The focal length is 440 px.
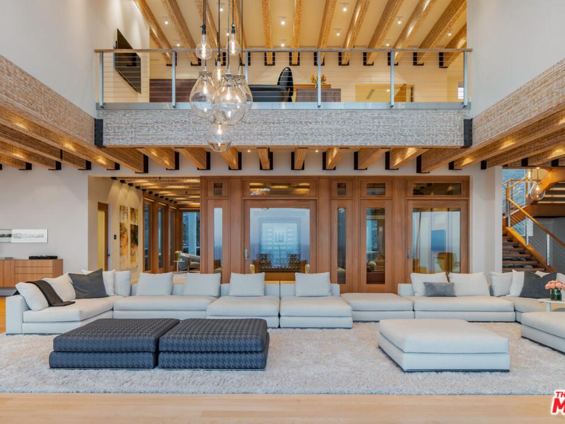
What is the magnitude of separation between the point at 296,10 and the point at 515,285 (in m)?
5.99

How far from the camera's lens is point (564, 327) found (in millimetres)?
5168

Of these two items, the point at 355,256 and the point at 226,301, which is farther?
the point at 355,256

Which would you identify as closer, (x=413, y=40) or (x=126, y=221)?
(x=413, y=40)

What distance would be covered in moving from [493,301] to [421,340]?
10.5 feet

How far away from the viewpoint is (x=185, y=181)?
1167cm

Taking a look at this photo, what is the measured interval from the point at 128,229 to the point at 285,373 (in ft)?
29.5

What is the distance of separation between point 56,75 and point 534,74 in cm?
597

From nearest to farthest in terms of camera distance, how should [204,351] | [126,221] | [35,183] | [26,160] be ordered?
[204,351], [26,160], [35,183], [126,221]

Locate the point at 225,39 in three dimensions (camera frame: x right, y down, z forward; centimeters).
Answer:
(-130, -390, 1006)

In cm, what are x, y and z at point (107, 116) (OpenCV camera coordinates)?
(-272, -149, 690)

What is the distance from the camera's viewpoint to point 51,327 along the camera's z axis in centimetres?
612

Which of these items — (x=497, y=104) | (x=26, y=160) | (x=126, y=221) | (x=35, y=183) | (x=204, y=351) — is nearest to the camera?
(x=204, y=351)

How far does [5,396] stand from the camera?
3.90 m

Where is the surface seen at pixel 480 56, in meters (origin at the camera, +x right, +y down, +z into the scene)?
(3.02, -2.37, 6.80)

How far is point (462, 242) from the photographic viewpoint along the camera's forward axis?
9.71 m

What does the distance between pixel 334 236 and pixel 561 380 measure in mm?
5701

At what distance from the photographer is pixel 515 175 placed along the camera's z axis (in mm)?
15700

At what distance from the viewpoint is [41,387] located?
4.07 m

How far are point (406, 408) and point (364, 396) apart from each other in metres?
0.40

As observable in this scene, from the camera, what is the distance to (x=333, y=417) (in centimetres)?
347

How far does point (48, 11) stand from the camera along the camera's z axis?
559 centimetres
